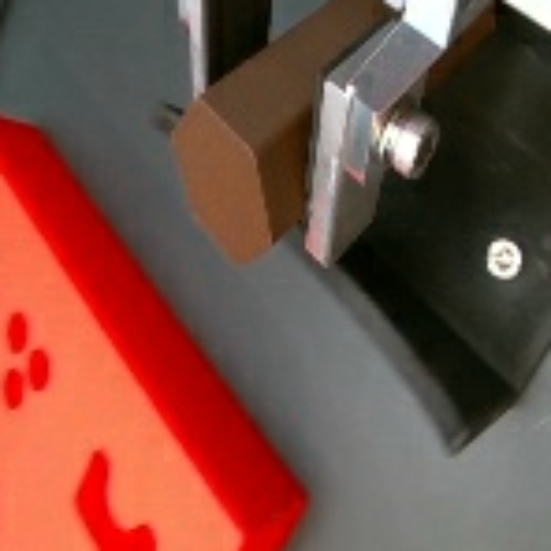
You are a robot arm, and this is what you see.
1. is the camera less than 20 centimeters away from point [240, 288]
Nope.
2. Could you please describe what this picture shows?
A metal gripper holds a brown, angular block above a grey surface, with a black part with a screw in it on the right and a red-edged, orange board-like object with cut-out shapes on the left.
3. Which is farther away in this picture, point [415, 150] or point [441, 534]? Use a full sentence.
In this photo, of point [415, 150] and point [441, 534], the more distant one is point [441, 534].
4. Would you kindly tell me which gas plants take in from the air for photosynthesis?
Plants take in carbon dioxide for photosynthesis.
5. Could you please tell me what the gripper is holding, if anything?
The gripper is holding a brown block with angled sides.
